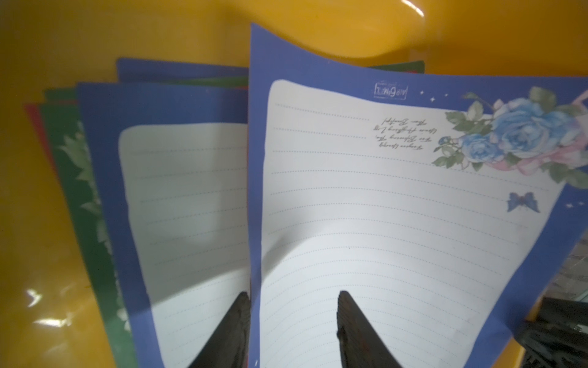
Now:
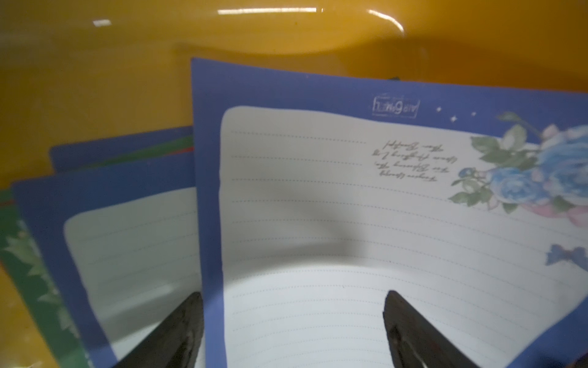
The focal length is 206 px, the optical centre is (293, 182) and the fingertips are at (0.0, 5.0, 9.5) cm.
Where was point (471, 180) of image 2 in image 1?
[448, 146]
